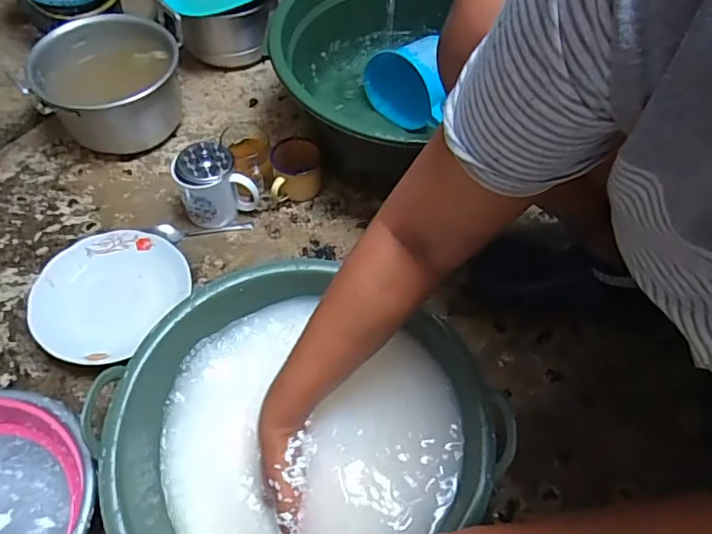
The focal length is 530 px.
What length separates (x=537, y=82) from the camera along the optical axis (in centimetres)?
26.2

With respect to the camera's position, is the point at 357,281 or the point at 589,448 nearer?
the point at 357,281

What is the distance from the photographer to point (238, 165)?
0.757 m

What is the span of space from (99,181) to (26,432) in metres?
0.415

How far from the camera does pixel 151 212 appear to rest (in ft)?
2.630

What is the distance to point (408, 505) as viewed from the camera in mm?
500

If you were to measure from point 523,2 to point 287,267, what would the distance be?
0.398 metres

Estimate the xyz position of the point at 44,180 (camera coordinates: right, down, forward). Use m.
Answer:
(-0.484, -0.135, 0.823)

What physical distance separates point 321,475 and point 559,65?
0.415 m

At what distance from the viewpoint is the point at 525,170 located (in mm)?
311

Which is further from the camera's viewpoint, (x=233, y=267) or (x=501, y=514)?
(x=233, y=267)

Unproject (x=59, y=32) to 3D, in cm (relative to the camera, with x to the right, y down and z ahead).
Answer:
(-45.8, -36.2, 81.8)

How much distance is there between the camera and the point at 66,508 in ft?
1.744

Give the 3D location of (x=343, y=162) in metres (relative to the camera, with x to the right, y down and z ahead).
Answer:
(-0.018, -0.149, 0.757)

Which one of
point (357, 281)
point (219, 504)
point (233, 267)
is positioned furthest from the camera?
point (233, 267)

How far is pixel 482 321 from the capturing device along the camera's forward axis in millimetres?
716

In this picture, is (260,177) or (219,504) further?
(260,177)

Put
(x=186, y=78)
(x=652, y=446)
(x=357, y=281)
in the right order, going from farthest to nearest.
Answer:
(x=186, y=78), (x=652, y=446), (x=357, y=281)

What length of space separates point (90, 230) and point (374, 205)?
420mm

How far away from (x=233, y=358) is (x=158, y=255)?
226 mm

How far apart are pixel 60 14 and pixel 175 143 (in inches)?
11.04

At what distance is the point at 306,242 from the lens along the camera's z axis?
78.1 cm

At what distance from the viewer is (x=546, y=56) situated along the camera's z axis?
0.249 meters
